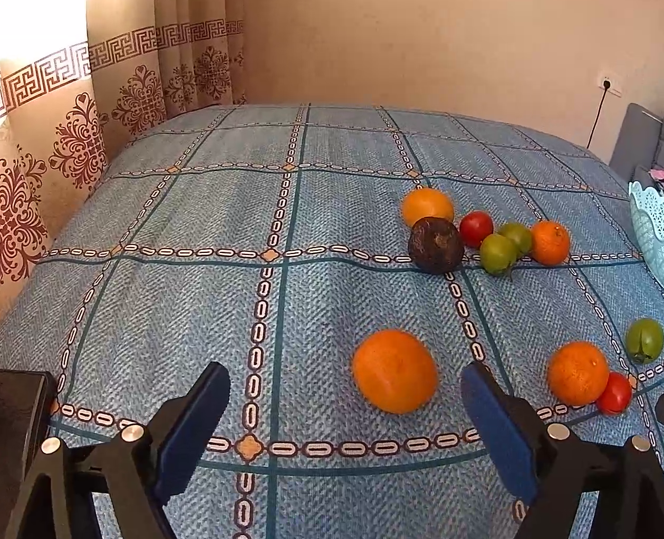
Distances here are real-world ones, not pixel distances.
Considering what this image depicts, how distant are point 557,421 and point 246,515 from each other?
16.7cm

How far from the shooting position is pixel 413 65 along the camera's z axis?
986 mm

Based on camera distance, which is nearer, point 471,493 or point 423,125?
point 471,493

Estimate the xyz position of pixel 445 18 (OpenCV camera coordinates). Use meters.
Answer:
(0.393, -0.901, 0.845)

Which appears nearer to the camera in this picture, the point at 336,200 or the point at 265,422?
the point at 265,422

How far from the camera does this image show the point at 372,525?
0.106m

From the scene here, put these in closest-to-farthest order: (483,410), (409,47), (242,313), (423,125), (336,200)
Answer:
1. (483,410)
2. (242,313)
3. (336,200)
4. (423,125)
5. (409,47)

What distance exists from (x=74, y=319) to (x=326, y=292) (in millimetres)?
173

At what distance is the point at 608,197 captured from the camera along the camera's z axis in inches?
12.87

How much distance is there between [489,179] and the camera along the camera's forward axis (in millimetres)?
330

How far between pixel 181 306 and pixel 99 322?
0.060 m

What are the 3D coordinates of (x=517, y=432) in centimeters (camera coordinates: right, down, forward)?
(4.7, 4.2, 6.6)

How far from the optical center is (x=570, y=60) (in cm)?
85.5

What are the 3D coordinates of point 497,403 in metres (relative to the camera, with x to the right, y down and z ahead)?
(0.047, 0.038, 0.079)

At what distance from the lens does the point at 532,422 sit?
2.65 inches

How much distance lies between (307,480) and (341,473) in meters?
0.015

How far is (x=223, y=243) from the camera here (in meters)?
0.225

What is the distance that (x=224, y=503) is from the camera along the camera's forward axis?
0.107 m

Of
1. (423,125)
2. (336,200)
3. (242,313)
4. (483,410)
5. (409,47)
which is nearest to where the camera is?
(483,410)

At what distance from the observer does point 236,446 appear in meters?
0.129

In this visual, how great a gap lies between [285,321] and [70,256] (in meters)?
0.198

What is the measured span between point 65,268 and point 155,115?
40.4cm

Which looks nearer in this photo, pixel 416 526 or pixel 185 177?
pixel 416 526
